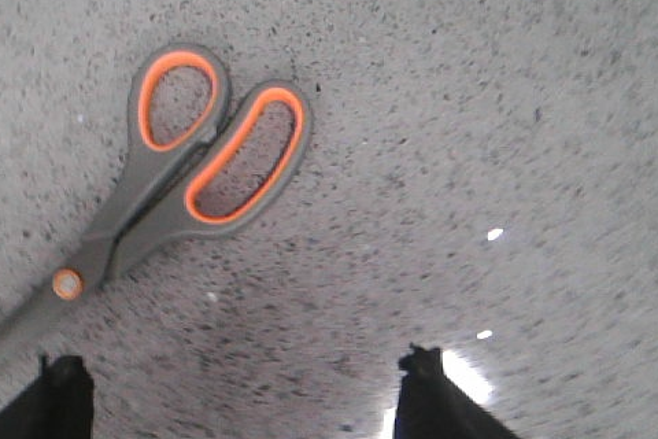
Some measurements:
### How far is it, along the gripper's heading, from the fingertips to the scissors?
about 6.0 inches

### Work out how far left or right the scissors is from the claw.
1.4 inches to the left

